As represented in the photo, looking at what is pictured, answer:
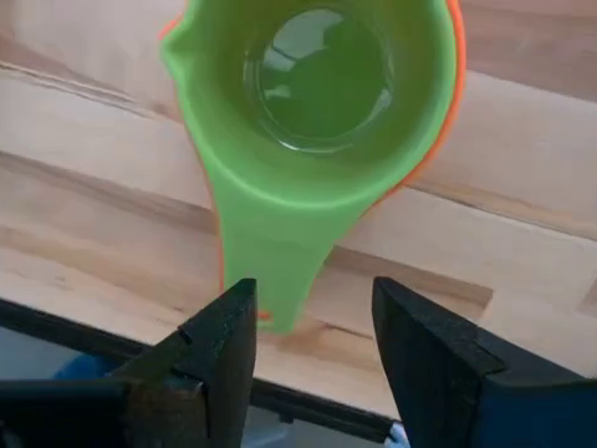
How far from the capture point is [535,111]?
165 millimetres

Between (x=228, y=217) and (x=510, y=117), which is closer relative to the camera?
(x=228, y=217)

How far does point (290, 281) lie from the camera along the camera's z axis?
144 millimetres

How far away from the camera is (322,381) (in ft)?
0.75

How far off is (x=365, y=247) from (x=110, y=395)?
169mm

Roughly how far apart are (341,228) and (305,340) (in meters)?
0.11

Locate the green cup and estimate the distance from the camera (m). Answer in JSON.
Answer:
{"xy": [317, 112], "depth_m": 0.173}

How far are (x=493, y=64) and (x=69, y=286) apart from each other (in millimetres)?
241

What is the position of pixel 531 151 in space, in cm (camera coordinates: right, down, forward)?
(9.6, -3.0, 17.1)

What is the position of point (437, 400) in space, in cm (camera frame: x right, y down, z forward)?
(2.5, 3.2, 7.3)

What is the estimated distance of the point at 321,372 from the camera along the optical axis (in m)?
0.23

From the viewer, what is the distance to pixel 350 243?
195 mm

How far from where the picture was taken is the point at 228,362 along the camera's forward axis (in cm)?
6.8

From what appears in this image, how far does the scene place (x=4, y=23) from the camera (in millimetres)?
176

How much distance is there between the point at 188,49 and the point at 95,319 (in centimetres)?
18.0

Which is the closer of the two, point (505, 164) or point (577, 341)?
point (505, 164)

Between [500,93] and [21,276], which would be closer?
[500,93]

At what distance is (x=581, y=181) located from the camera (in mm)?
173
